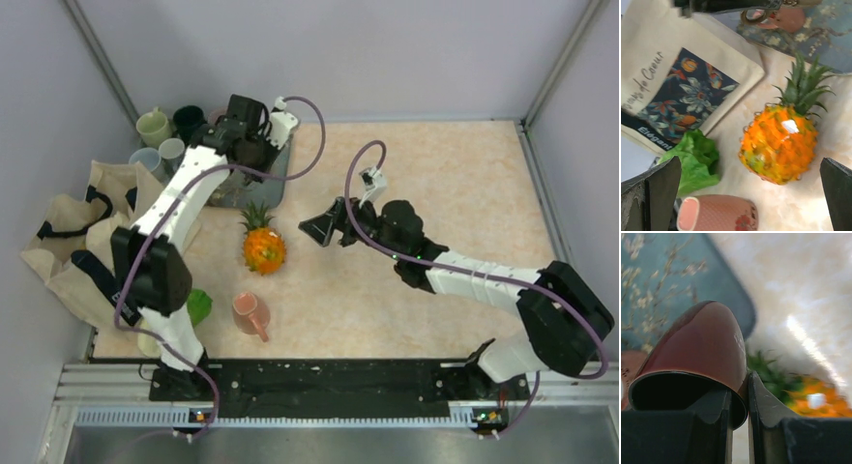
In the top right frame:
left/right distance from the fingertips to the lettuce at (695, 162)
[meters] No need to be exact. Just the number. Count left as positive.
+0.11
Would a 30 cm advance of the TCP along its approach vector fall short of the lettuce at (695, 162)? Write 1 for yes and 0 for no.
0
